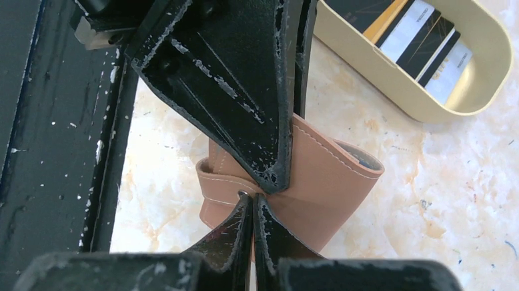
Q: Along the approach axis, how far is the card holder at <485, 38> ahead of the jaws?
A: Close to 171 mm.
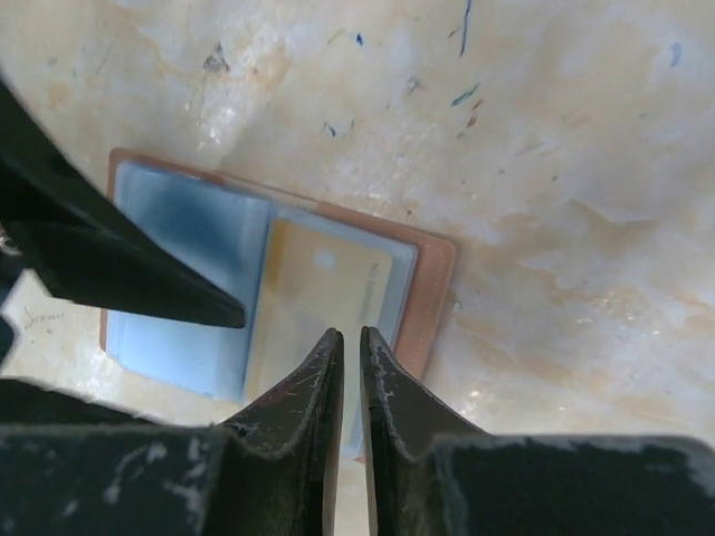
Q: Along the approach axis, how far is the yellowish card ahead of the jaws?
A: Close to 48 mm.
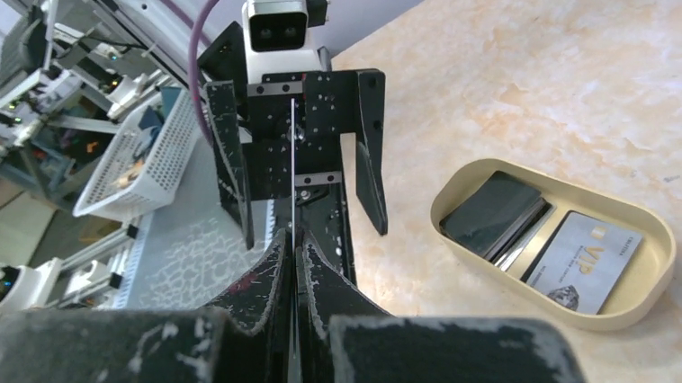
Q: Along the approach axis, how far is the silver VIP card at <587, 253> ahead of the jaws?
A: Close to 83 mm.
